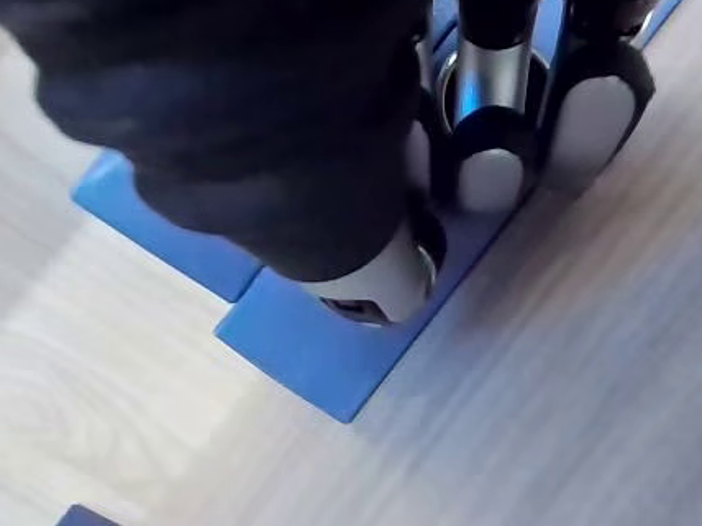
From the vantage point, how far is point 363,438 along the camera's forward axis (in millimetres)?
146

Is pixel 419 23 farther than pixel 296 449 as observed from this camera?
No

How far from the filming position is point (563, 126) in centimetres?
9.5

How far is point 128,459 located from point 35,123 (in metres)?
0.214

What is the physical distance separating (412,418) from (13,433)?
30.8 centimetres

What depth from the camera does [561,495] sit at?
2.98 inches

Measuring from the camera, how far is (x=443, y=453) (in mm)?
109

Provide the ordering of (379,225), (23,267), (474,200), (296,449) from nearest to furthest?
(379,225) < (474,200) < (296,449) < (23,267)

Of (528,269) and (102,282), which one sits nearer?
(528,269)

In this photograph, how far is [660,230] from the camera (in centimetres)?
9.1

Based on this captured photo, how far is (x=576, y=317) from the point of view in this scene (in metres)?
0.097

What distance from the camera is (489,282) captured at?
0.136 meters

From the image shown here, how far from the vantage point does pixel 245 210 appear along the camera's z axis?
70 mm

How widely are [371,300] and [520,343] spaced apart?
0.036m

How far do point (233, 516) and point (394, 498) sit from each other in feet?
0.370

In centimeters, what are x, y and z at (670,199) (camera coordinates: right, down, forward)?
(6.5, -1.3, 9.4)

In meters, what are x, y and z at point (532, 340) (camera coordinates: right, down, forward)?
(0.040, 0.017, 0.106)
